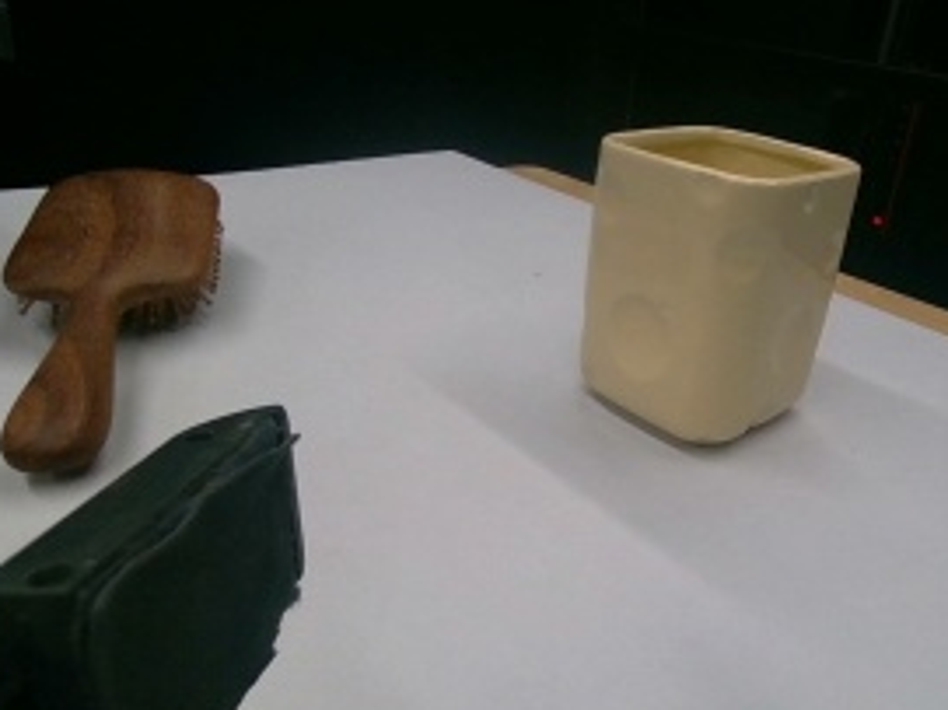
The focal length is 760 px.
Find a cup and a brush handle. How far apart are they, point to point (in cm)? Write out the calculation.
Cup: at (722, 201), depth ≈ 25.5 cm
Brush handle: at (57, 428), depth ≈ 24.8 cm
Offset across the image ≈ 23.2 cm
Depth offset = 25.5 - 24.8 = 0.7 cm
Total distance = √(offset across the image² + depth offset²) = √(23.2² + 0.7²) = 23.2 cm
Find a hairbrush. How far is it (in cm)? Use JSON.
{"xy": [113, 257], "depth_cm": 33.2}
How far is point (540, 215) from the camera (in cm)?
57.9
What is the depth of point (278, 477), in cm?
8.5
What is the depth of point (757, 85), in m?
1.563
